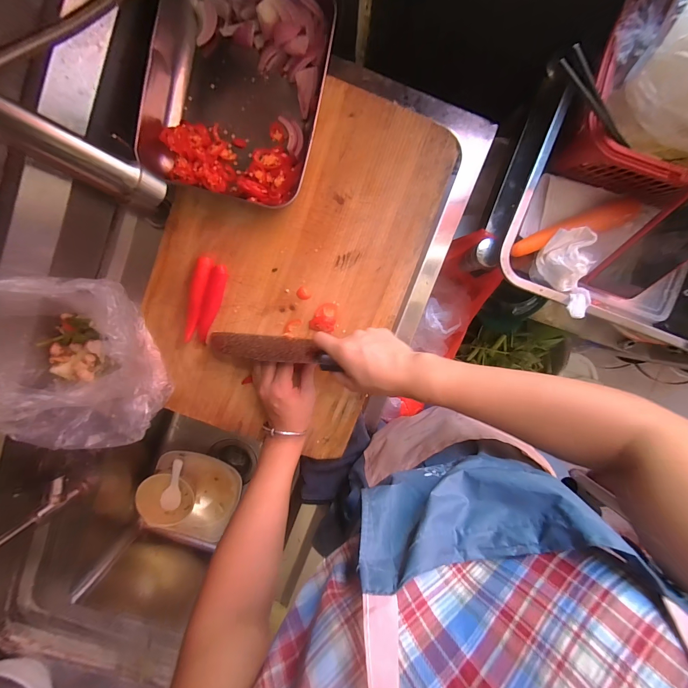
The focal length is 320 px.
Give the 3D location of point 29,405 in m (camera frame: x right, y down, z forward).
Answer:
(-0.359, 0.070, 0.364)

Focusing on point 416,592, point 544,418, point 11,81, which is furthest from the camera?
point 11,81

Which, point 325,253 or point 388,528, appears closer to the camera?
point 388,528

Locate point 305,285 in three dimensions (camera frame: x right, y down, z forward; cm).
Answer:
(-5.3, -8.0, 43.6)

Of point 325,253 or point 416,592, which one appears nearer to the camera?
point 416,592

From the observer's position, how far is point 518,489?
0.745ft

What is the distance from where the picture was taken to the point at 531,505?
0.220 m

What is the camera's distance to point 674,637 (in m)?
0.153

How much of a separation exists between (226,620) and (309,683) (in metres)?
0.155

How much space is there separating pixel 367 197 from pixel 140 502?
72.7 cm

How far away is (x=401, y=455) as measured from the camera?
396 mm

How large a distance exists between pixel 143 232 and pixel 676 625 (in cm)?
64.1

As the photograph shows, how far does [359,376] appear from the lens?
34.7 centimetres

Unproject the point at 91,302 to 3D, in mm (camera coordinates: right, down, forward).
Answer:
(-310, -51, 391)

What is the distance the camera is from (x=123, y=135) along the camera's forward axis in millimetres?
363

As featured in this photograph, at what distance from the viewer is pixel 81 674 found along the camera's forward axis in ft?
1.798

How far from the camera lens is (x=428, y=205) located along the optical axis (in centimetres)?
42.8

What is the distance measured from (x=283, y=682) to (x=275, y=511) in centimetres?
18.7

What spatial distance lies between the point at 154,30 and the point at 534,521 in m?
0.612

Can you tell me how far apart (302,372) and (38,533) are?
0.505 metres

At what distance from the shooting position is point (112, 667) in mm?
530

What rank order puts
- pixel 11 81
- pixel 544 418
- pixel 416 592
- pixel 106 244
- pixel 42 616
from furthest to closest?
pixel 42 616, pixel 106 244, pixel 11 81, pixel 544 418, pixel 416 592

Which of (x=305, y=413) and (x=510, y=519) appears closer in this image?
(x=510, y=519)
